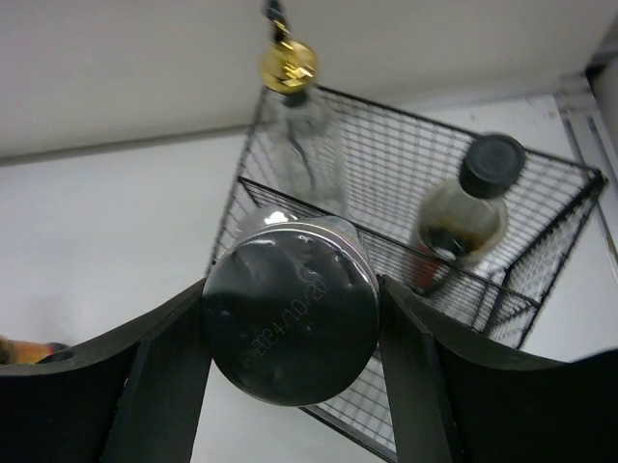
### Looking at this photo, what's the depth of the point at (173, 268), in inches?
I'd estimate 20.7in.

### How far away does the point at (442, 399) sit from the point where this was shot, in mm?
That's 74mm.

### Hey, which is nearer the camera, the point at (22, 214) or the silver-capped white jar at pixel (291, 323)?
The silver-capped white jar at pixel (291, 323), I think.

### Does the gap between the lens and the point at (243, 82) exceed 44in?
No.

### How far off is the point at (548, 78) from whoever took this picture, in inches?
Somewhere near 21.5in.

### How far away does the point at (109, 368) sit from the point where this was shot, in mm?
The camera is 68mm from the point at (109, 368).

